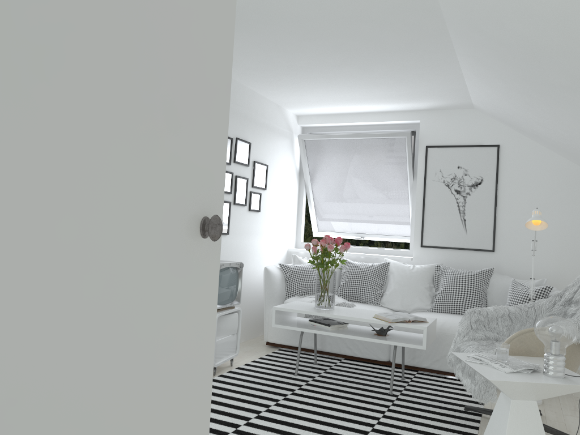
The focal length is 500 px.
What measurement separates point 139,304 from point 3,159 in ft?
0.83

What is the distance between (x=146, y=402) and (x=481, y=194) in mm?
4894

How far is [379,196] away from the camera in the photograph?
19.0 ft

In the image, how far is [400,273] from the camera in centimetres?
490

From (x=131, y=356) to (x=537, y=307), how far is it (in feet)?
10.9

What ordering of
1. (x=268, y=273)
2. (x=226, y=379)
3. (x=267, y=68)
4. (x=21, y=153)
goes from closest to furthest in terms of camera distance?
(x=21, y=153) → (x=226, y=379) → (x=267, y=68) → (x=268, y=273)

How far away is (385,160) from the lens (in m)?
5.55

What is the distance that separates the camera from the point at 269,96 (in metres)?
5.15

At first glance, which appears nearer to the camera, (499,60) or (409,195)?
(499,60)

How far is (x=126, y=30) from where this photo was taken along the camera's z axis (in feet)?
2.05

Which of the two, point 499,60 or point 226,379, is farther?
point 226,379

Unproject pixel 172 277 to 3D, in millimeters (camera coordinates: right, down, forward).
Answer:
(-167, 85, 713)

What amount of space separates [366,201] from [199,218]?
17.1 feet

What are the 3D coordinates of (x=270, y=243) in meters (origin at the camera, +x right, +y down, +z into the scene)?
(-0.21, 0.28, 5.43)

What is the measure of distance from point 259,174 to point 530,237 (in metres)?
2.72

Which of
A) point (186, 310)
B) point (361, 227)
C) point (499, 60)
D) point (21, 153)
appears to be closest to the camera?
point (21, 153)

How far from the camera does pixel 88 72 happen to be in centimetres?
58

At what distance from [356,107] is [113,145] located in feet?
16.3

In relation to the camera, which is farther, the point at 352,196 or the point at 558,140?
the point at 352,196

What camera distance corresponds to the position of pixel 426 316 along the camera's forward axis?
436 centimetres

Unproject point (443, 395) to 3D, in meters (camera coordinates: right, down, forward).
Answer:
(1.11, 1.29, 3.65)

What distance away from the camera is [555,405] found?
358 cm

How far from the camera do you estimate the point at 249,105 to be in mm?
4890
